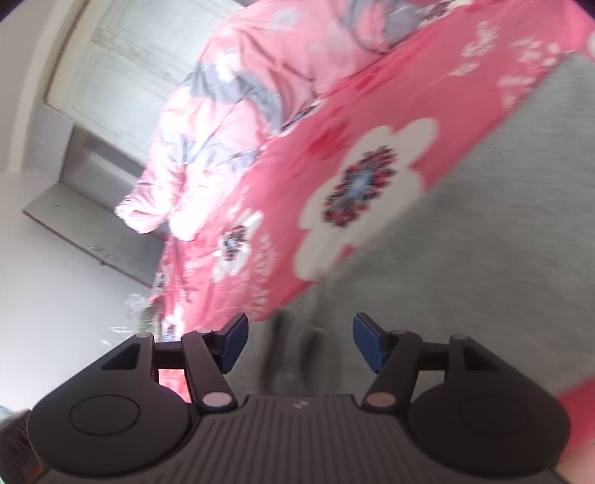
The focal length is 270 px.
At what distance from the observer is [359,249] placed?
29.0cm

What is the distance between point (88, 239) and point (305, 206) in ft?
8.18

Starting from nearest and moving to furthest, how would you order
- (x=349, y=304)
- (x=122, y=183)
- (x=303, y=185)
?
(x=349, y=304) → (x=303, y=185) → (x=122, y=183)

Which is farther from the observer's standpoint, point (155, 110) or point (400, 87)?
point (155, 110)

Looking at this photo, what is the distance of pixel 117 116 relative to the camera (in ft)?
6.14

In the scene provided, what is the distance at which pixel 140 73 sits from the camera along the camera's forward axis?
5.430 feet

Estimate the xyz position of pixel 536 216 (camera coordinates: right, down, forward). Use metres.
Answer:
(0.174, -0.029, 0.147)

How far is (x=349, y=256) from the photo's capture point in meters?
0.29

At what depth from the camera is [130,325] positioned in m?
1.30

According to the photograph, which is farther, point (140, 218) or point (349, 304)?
point (140, 218)

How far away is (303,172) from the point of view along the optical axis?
53.4 centimetres

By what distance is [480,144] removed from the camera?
21.4 centimetres

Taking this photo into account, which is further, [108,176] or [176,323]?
[108,176]

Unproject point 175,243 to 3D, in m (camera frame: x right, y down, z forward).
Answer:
(-0.649, -0.062, 1.366)

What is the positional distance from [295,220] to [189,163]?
0.67 metres

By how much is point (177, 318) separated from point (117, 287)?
1.70 meters

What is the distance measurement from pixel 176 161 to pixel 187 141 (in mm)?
91

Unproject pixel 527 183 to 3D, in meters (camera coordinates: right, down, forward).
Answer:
(0.180, -0.057, 0.160)

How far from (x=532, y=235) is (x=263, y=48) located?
783 millimetres

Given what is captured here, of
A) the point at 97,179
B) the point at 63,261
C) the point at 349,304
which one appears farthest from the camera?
the point at 97,179

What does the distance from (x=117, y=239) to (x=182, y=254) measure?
178.7 centimetres

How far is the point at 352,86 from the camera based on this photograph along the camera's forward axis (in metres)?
0.55

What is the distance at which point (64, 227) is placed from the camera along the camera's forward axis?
1851 millimetres
